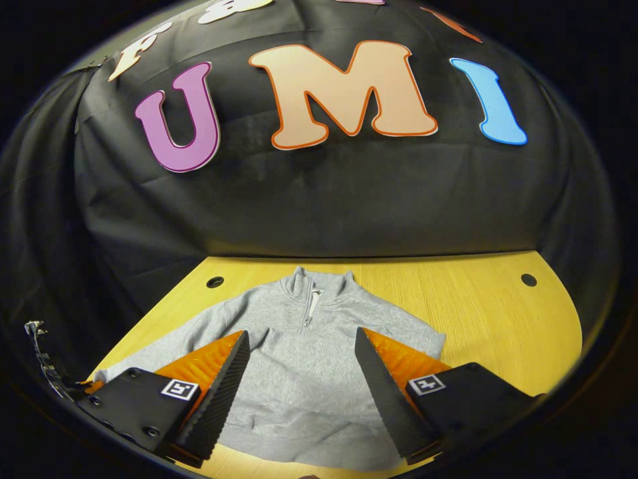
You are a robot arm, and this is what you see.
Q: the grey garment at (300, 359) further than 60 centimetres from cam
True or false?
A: false
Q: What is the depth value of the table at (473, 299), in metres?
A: 0.349 metres
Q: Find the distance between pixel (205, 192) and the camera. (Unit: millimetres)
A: 494 millimetres
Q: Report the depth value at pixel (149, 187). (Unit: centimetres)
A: 46.9 centimetres
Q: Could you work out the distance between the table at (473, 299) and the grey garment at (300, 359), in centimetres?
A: 37.0 centimetres
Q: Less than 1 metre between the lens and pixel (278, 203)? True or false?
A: true
